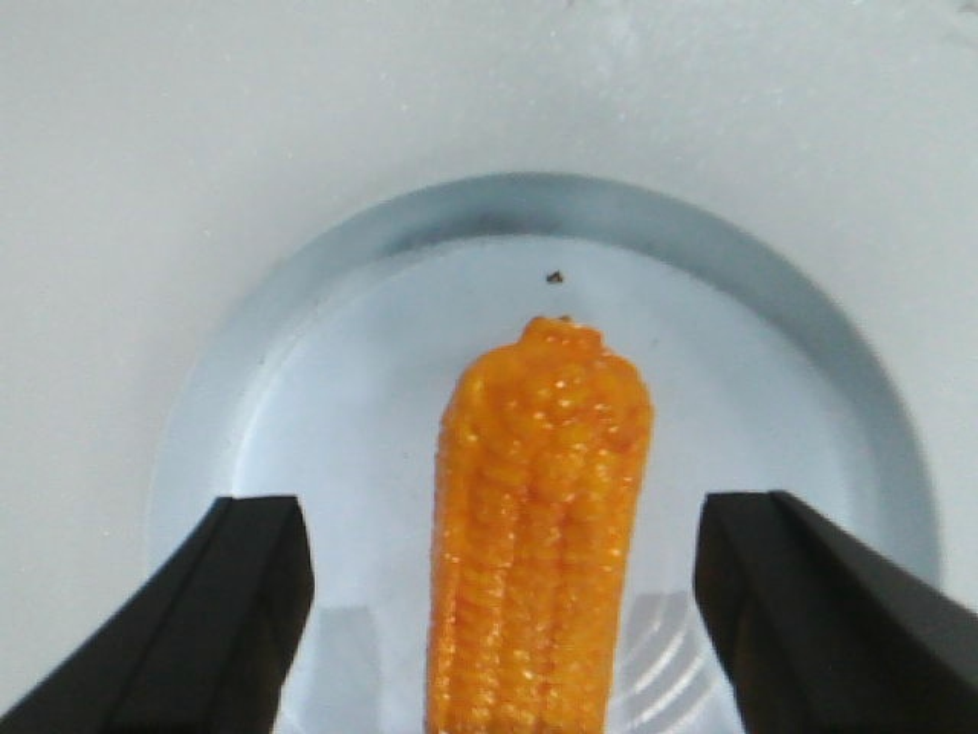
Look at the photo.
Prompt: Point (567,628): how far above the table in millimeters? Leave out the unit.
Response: 42

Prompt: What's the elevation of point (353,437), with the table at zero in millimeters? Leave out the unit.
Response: 0

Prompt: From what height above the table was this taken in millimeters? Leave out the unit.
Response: 188

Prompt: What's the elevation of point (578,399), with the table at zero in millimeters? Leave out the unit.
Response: 43

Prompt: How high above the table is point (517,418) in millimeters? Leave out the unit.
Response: 44

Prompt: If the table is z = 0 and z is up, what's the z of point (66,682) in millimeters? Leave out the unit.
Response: 123

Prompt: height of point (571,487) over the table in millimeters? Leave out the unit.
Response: 45

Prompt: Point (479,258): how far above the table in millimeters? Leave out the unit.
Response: 0

